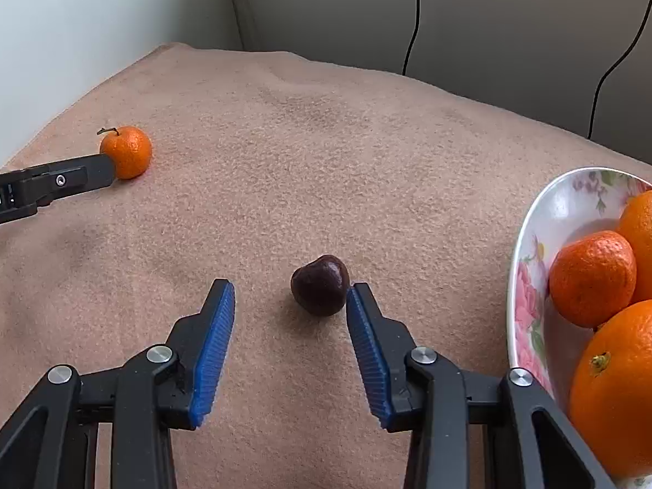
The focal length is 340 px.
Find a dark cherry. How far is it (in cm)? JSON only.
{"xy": [320, 285], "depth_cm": 12.8}
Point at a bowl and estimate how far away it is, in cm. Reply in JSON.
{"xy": [527, 276], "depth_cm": 10.2}
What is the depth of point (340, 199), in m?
0.175
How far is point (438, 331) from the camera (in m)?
0.122
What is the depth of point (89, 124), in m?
0.268
